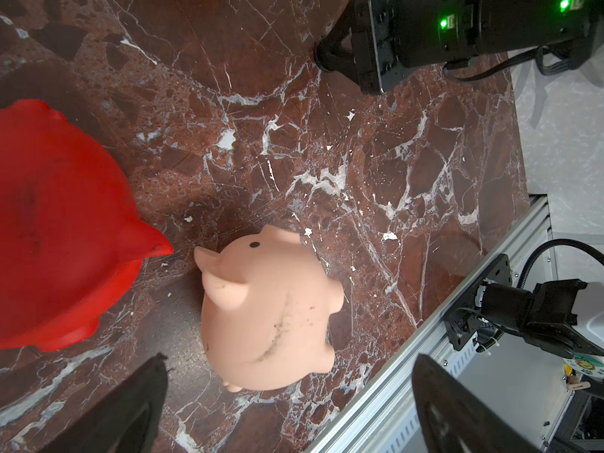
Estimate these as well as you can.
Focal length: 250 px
**Question:** Which one is more distant from the lens: the peach piggy bank at (268, 321) or the red piggy bank at (17, 234)?
**Answer:** the peach piggy bank

**Question:** If I'm looking through this camera, how far away is point (348, 80) (m)?
**Answer:** 0.307 m

**Question:** How far off is point (529, 164) from whoever took this picture (m)?
**Answer:** 0.606 m

**Question:** Out of point (334, 36) and point (369, 152), which is closer in?
**Answer:** point (334, 36)

**Question:** Depth order question: does point (110, 57) come after point (354, 348) going away from the camera? (Y/N)
**Answer:** N

**Question:** How far does point (317, 205) lie from the point of view of this shot (m)?
**Answer:** 0.294 m

